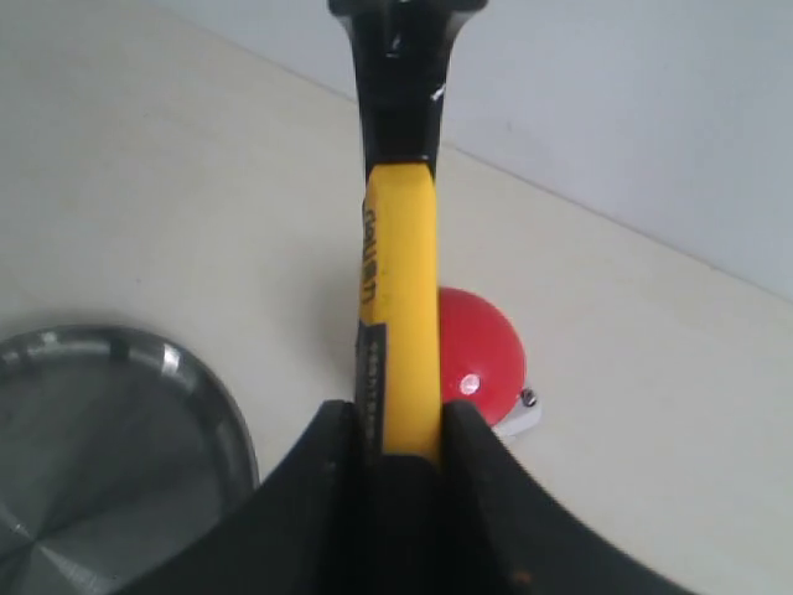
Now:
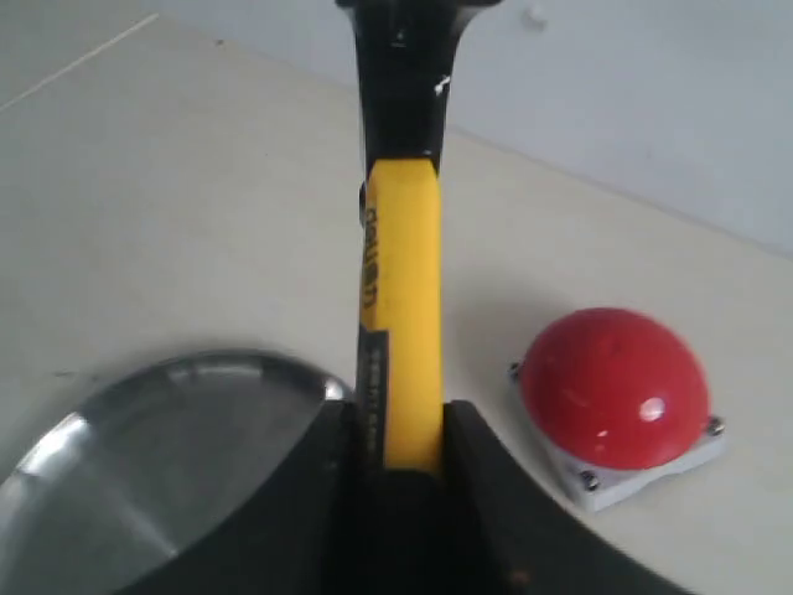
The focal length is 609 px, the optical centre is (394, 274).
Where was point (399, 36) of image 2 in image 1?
moved
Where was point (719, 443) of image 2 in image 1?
[534, 413]
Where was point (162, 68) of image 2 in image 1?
[34, 17]
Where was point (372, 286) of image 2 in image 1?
moved
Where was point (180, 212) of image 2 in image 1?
[42, 177]
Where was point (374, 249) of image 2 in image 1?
moved
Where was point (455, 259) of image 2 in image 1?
[320, 231]
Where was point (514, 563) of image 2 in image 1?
on the gripper
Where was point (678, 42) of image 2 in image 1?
[517, 22]
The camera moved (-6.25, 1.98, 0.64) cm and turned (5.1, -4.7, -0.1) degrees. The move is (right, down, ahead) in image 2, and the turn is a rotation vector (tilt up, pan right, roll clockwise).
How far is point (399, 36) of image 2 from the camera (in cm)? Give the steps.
Same point in image 1: it moved, so can't triangulate
Estimated depth ~ 9.9 cm
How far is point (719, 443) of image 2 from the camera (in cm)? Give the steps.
Same point in image 1: (534, 413)
Lens distortion: small
With the camera's turn undone = (534, 413) rotated by (-5.1, 4.7, 0.1) degrees = (592, 476)
Parallax in x = 592 - 719 = -127 px
Pixels from centre = 592 - 394 = 198 px
Depth = (focal length * move right - pixels from centre * move ahead) / parallax = (609 * (-6.25) - 198 * 0.64) / (-127) = (-3806.25 - 126.72) / (-127) = -3932.97 / (-127) = 31.0 cm
